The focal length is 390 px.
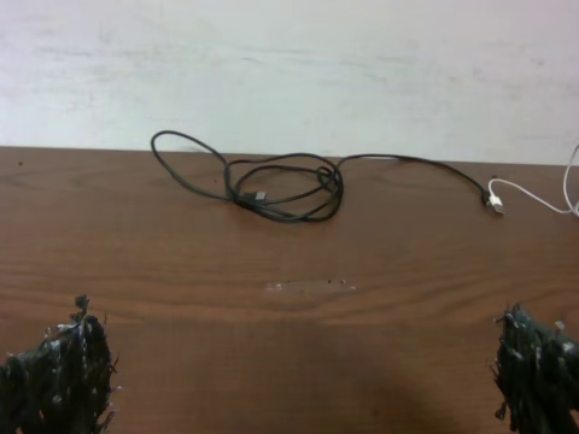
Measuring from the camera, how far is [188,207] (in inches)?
18.59

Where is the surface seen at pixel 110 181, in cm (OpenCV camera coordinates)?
(-23.7, -4.7, 52.0)

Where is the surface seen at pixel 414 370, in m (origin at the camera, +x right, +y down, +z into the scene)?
(0.093, 0.114, 0.288)

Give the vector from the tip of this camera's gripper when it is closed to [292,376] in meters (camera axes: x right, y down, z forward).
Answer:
(0.001, 0.080, 0.186)

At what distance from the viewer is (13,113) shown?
1.841ft

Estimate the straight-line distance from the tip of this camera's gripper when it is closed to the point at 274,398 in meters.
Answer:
0.19

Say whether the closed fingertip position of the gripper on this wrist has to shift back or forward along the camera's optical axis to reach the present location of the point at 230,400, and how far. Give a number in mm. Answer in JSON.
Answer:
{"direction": "forward", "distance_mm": 169}

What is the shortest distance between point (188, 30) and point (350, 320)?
427 millimetres

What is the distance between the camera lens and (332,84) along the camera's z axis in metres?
0.56

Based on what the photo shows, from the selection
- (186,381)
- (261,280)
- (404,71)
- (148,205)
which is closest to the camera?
(186,381)

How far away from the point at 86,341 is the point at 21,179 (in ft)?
1.74

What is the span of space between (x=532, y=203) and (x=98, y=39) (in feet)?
2.03

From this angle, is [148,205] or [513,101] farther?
[513,101]

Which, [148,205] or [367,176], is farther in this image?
[367,176]

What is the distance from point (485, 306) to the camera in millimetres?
348

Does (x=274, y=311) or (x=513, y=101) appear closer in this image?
(x=274, y=311)

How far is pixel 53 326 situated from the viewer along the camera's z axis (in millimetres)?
311

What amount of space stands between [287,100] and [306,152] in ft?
0.29

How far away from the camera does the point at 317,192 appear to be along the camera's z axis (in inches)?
20.41

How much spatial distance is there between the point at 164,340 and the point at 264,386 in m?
0.09

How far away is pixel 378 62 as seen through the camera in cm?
55.1

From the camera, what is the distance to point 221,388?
0.27 meters

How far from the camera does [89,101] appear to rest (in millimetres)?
559

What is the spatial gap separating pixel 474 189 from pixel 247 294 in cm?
37.2

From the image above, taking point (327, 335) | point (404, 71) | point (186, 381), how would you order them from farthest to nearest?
point (404, 71)
point (327, 335)
point (186, 381)

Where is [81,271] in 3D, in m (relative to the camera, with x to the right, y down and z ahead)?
(-0.194, 0.051, 0.367)

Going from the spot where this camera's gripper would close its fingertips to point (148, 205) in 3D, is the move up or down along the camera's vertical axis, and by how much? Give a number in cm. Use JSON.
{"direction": "up", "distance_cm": 4.8}
